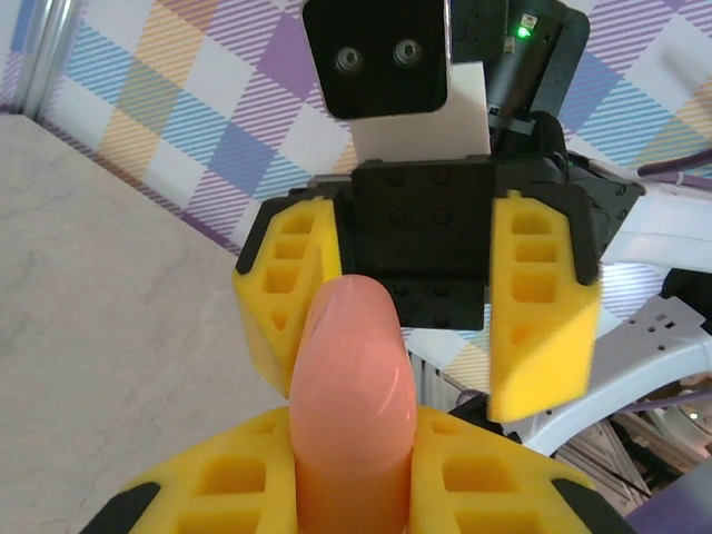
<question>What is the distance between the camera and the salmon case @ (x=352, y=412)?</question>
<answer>Roughly 2.5 inches.</answer>
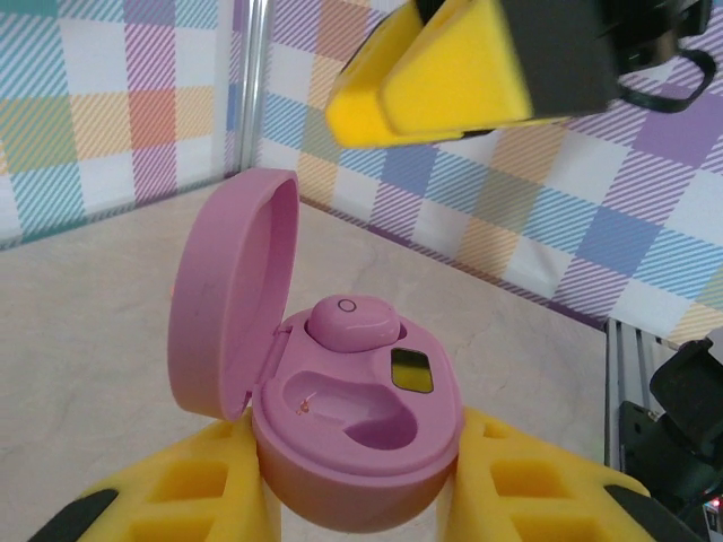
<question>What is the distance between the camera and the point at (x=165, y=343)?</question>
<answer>Roughly 18.3 inches.</answer>
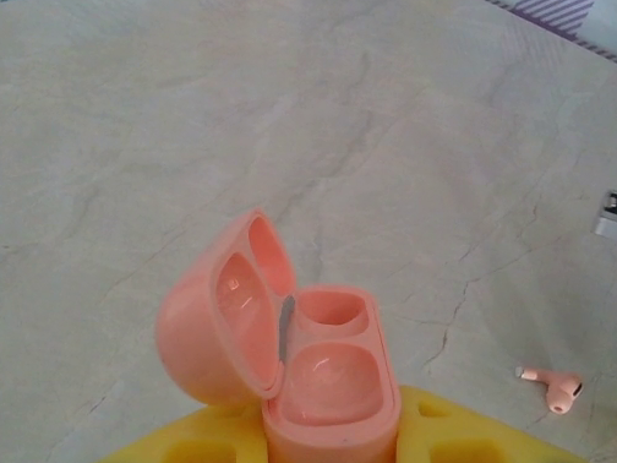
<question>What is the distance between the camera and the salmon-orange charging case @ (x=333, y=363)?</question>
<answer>Roughly 3.4 inches.</answer>
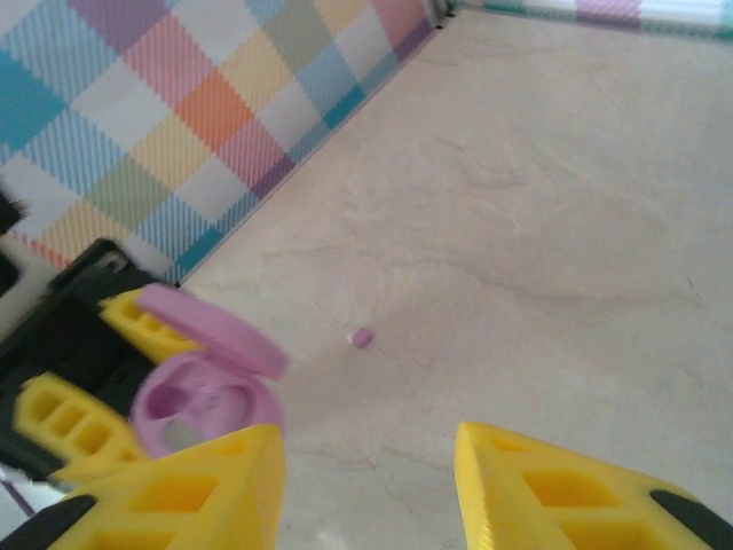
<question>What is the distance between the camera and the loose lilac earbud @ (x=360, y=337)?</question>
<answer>Roughly 18.8 inches.</answer>
